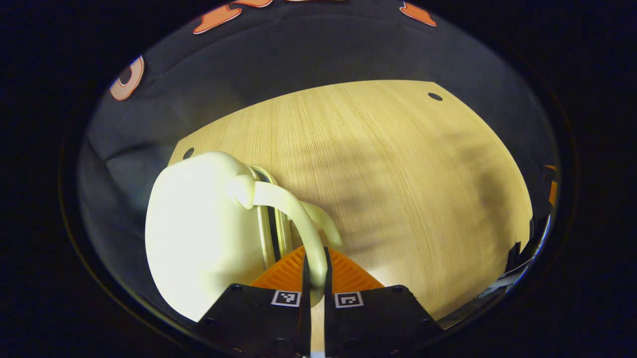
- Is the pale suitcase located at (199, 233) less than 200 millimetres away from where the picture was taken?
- yes
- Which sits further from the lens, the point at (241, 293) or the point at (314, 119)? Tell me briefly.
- My answer is the point at (314, 119).
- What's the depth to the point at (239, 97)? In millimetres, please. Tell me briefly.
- About 374 millimetres.
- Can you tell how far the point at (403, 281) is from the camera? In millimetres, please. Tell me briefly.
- 194 millimetres.
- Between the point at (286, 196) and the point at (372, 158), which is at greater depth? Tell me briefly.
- The point at (372, 158) is the more distant one.
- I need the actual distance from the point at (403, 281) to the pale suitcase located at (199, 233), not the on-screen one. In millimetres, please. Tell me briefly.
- approx 313 millimetres
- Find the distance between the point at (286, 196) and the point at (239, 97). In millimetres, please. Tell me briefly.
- Straight line: 434 millimetres.
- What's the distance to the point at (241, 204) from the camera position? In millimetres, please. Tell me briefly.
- Roughly 149 millimetres.
